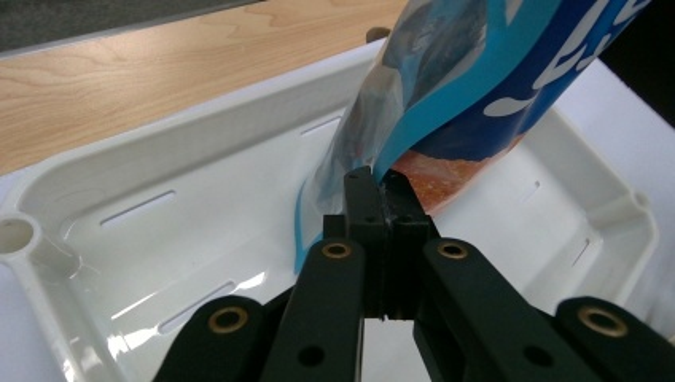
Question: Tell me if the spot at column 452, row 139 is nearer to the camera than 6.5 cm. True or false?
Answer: False

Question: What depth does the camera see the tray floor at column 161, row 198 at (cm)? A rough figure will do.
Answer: ~17 cm

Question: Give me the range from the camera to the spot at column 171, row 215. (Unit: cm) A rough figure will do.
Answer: ~17 cm

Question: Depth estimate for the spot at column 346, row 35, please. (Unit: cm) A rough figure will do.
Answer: ~31 cm

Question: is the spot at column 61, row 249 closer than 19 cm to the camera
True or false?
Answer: True

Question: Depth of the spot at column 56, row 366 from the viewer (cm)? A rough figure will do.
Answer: ~13 cm

